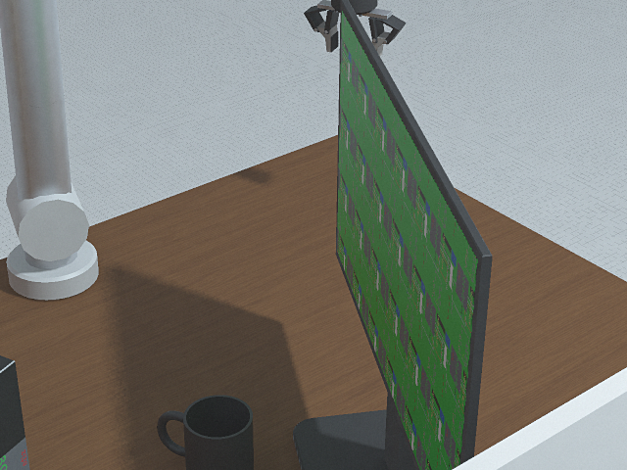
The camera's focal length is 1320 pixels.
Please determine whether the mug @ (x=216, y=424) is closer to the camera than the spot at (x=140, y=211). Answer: Yes
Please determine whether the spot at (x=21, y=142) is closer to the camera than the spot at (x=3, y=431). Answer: No
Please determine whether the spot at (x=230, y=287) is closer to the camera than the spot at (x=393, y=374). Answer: No
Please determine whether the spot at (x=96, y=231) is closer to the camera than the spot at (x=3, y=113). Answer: Yes
